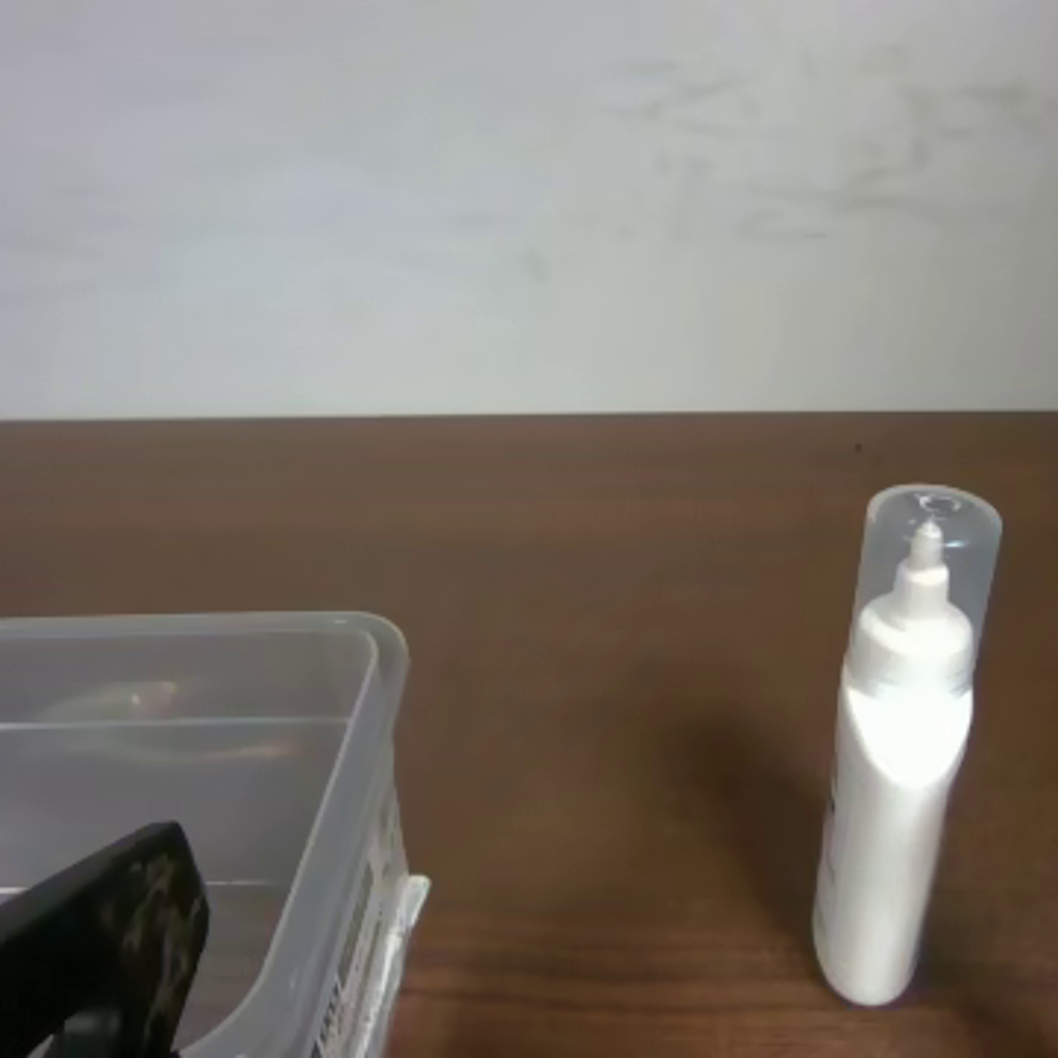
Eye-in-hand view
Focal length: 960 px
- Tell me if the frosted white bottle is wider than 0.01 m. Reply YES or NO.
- YES
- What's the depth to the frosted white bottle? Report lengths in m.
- About 0.218 m from the camera.
